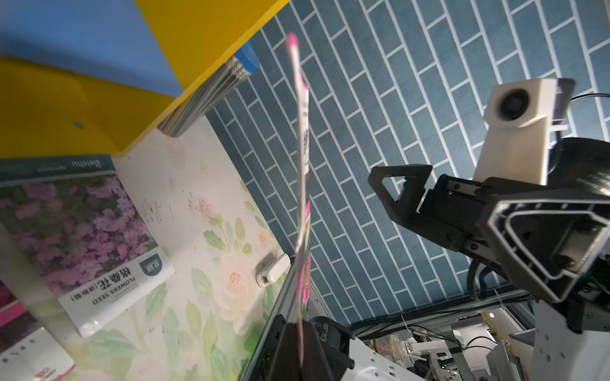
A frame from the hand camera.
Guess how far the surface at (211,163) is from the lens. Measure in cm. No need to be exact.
48 centimeters

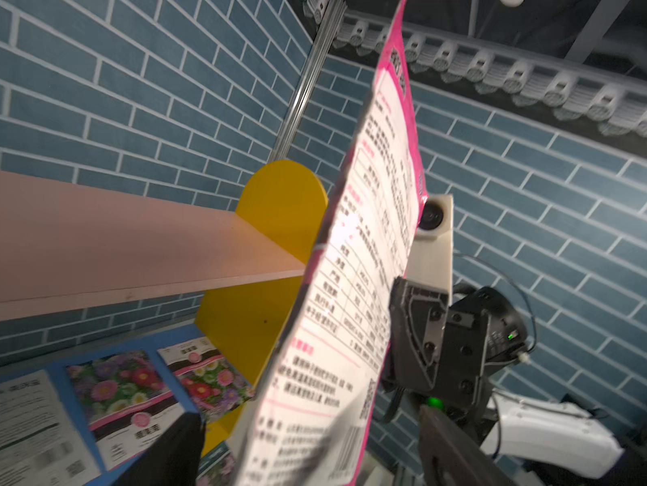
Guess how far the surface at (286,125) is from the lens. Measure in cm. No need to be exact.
83 centimeters

